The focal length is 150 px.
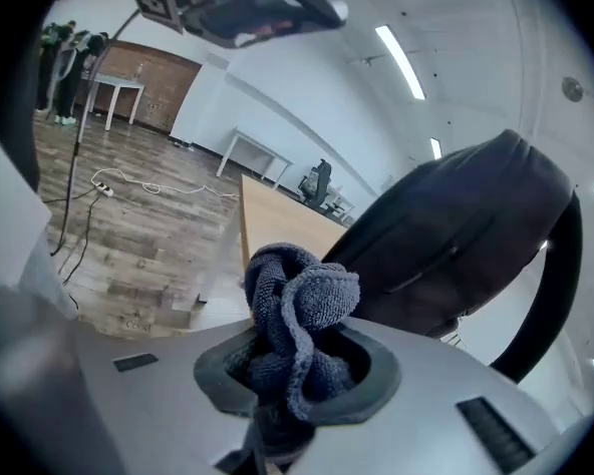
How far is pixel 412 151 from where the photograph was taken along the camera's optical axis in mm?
3350

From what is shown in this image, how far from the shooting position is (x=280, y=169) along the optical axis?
3279mm

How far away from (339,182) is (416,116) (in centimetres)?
248.0

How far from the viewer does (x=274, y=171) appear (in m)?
3.283

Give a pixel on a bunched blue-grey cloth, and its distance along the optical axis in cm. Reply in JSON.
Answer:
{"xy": [298, 305], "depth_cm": 7.4}

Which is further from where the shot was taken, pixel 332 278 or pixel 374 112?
pixel 374 112

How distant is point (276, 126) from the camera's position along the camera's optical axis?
2598 mm

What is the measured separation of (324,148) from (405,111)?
2082 millimetres

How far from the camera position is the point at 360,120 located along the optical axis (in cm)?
279.4

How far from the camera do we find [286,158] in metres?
2.273

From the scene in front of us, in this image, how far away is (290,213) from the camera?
0.485 meters

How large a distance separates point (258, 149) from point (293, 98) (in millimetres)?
1221

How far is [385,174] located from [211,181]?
4.538m

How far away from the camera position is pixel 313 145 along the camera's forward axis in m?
3.075

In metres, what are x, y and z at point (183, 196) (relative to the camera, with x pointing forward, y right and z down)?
(1.317, -1.157, -0.413)

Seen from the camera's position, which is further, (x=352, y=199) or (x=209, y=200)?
(x=352, y=199)

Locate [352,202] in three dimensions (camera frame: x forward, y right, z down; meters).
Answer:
(4.484, 1.719, -1.076)

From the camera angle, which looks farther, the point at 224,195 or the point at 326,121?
the point at 326,121
